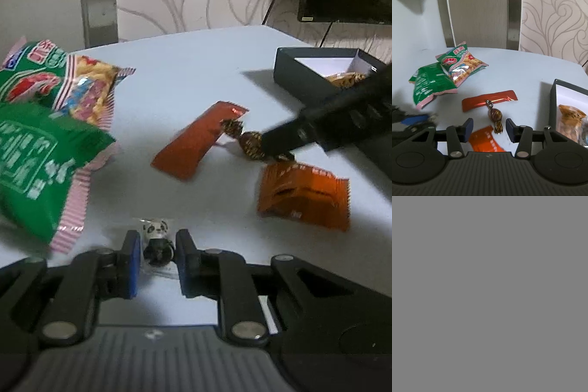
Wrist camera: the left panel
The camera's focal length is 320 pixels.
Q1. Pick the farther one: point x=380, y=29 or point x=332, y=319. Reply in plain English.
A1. Depth comparison of point x=380, y=29 and point x=332, y=319: the farther is point x=380, y=29.

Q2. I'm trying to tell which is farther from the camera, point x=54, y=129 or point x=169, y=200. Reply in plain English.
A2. In this photo, of point x=54, y=129 and point x=169, y=200, the more distant one is point x=169, y=200.

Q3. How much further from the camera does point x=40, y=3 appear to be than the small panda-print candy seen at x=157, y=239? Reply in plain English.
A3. Compared with the small panda-print candy seen at x=157, y=239, point x=40, y=3 is farther from the lens by 24.3 cm.

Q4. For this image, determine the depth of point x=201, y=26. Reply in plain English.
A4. The distance between the lens and point x=201, y=26 is 60.8 cm.

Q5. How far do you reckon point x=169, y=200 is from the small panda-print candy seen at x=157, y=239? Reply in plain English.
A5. Between point x=169, y=200 and the small panda-print candy seen at x=157, y=239, the distance is 7.8 cm.

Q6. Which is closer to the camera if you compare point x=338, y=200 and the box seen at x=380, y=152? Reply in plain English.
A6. In this photo, of point x=338, y=200 and the box seen at x=380, y=152, the one closer to the camera is point x=338, y=200.

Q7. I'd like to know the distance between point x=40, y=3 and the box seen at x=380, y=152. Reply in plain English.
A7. A straight line from point x=40, y=3 to the box seen at x=380, y=152 would be 47.9 cm long.

